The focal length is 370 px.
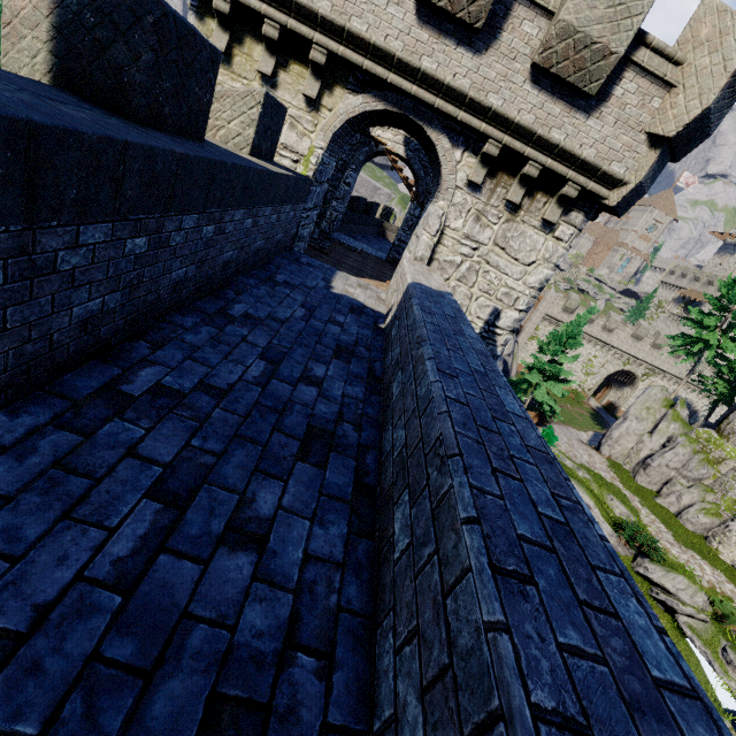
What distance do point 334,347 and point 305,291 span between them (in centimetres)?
212

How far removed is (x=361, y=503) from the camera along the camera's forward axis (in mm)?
2959

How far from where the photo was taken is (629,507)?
2256 centimetres

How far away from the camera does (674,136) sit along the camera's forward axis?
7176 mm

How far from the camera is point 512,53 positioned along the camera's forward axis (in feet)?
23.2

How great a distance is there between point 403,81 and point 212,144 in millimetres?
4619

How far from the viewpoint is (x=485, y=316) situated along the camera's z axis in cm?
976

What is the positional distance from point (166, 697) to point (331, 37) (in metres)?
9.69

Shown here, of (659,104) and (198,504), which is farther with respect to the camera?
(659,104)

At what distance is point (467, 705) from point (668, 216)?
342ft

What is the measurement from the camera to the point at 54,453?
221 centimetres

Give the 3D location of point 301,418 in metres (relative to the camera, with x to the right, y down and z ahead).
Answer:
(-0.63, 0.48, 3.53)

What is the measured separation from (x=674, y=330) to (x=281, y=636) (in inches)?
3239

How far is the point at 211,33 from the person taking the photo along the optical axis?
7566 mm

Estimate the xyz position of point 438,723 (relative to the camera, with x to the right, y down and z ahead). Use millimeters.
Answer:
(250, 1256, 1299)

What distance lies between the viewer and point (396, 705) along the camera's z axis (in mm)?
1592

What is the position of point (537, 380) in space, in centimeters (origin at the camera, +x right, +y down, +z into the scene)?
(1322, 94, 2867)

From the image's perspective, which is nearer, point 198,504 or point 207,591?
point 207,591

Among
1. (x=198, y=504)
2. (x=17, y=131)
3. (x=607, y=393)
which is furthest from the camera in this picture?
(x=607, y=393)

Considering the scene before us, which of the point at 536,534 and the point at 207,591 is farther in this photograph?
the point at 207,591

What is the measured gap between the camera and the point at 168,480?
2.41 m

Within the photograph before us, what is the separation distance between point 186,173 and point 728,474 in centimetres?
3308

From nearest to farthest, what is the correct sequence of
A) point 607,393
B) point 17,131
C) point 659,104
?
1. point 17,131
2. point 659,104
3. point 607,393
